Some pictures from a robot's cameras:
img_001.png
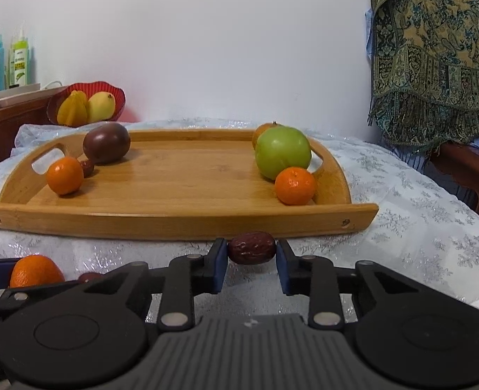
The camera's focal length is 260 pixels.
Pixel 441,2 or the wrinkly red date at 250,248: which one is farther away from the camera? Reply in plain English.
Pixel 441,2 sits farther back.

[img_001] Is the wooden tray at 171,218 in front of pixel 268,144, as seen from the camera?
Yes.

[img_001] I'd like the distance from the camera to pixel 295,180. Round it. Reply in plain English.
It's 22 cm away.

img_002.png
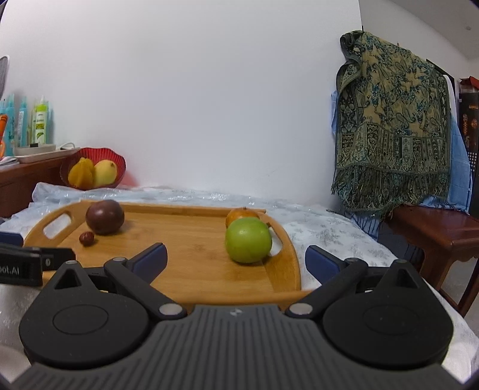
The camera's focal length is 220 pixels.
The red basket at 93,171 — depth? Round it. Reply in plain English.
That's 52 cm.

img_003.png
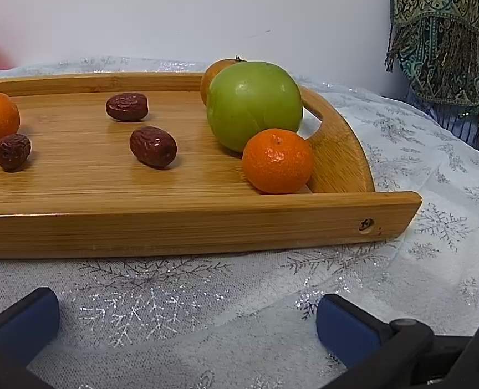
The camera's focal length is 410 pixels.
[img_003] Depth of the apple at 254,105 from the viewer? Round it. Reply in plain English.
23 cm from the camera.

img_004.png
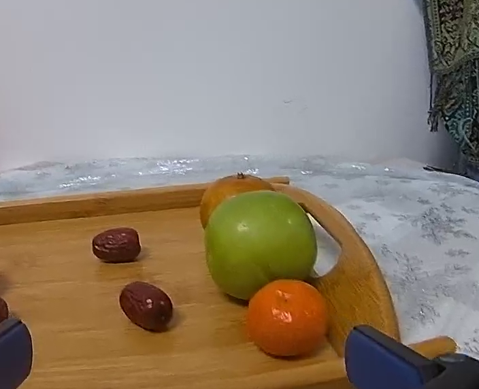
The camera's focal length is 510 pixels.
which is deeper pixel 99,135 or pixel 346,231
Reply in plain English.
Pixel 99,135 is the more distant one.

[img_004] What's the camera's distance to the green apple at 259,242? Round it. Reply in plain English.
I'd estimate 25 cm.

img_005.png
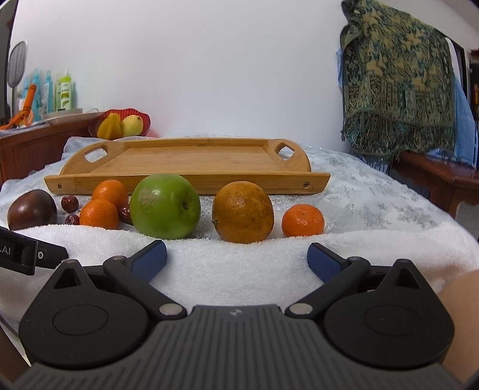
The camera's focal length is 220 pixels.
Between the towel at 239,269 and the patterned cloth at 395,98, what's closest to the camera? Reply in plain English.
The towel is in front.

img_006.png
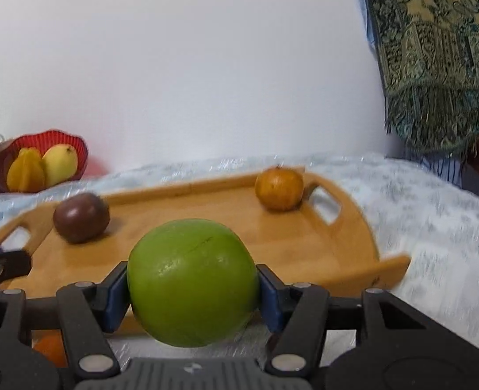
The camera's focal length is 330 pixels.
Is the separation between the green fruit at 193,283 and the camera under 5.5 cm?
No.

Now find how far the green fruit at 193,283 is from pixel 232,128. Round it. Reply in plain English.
Around 67 cm.

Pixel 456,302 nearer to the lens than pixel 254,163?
Yes.

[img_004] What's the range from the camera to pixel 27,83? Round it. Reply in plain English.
Somewhere near 68 cm.

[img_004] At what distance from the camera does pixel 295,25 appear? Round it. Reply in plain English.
Close to 70 cm.

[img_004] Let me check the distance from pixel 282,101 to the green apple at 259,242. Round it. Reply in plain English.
That's roughly 51 cm.

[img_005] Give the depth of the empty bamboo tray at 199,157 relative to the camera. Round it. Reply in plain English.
38 cm.

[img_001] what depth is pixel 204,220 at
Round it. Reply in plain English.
About 19 cm.

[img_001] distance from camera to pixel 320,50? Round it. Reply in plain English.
Looks like 63 cm.

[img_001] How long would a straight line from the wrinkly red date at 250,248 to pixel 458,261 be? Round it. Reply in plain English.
Best guess: 20 cm.

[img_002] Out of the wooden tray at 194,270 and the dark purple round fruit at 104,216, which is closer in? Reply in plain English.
That would be the wooden tray.

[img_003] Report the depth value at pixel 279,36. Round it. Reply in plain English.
Approximately 70 cm.

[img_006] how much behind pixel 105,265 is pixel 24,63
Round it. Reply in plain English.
I'd say 38 cm.

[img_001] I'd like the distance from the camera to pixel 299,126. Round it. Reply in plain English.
It's about 73 cm away.

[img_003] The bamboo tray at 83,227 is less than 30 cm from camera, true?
Yes.

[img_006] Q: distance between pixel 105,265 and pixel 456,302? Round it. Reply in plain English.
Best guess: 30 cm.

